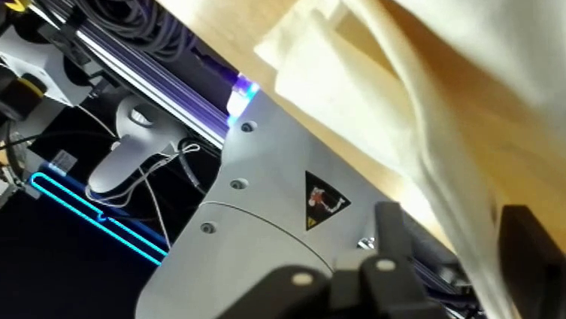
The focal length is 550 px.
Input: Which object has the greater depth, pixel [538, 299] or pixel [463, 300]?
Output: pixel [463, 300]
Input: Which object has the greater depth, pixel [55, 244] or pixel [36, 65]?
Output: pixel [55, 244]
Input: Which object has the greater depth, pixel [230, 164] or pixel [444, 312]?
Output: pixel [230, 164]
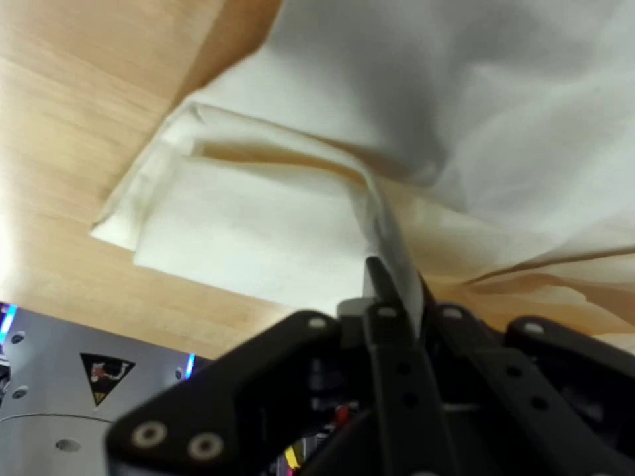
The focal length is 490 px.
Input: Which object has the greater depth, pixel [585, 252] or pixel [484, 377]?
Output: pixel [585, 252]
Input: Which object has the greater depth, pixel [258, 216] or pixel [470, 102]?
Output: pixel [258, 216]
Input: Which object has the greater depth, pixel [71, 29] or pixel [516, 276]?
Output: pixel [516, 276]
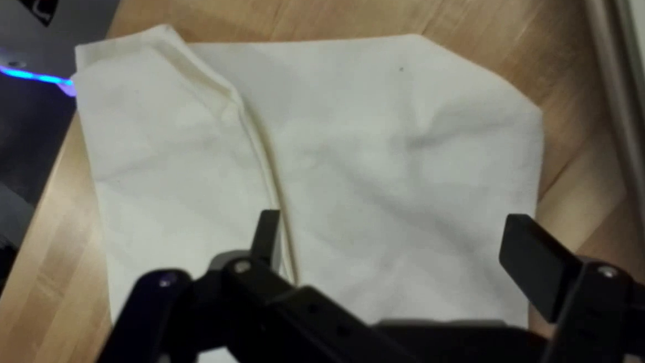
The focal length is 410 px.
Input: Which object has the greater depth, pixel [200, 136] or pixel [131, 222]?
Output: pixel [131, 222]
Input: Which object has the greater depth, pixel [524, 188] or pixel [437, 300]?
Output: pixel [437, 300]
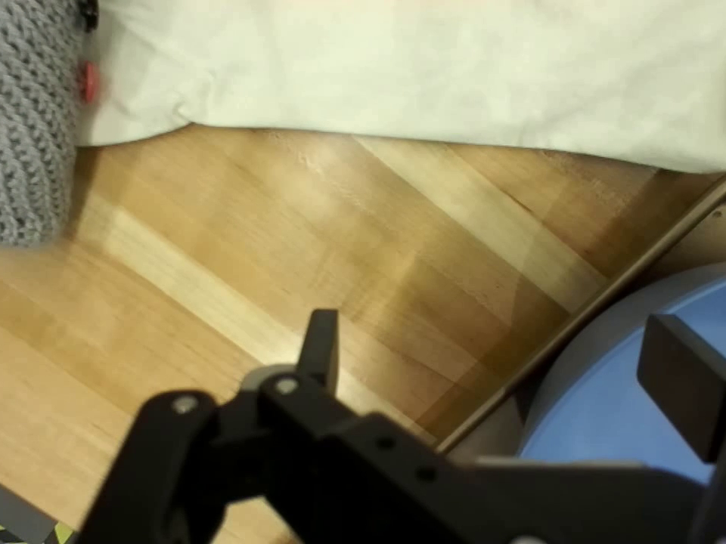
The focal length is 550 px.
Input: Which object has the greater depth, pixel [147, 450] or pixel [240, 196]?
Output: pixel [240, 196]
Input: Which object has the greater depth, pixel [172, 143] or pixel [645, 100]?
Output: pixel [172, 143]
